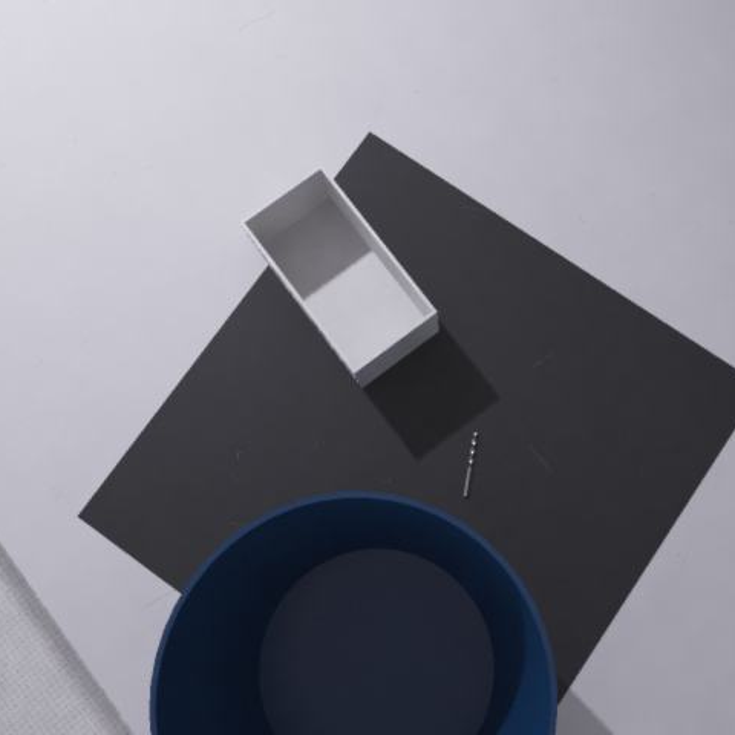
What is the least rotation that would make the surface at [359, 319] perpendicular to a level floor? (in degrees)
About 90 deg

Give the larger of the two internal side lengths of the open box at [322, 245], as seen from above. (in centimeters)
About 15 cm

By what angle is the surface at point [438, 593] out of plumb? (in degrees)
About 90 deg

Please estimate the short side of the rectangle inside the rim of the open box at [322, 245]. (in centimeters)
About 8 cm

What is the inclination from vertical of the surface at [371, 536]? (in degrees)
About 13 deg

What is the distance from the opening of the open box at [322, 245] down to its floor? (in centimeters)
About 6 cm

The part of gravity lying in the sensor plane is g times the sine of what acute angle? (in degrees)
About 13 deg

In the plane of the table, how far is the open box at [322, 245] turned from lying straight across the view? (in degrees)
About 54 deg

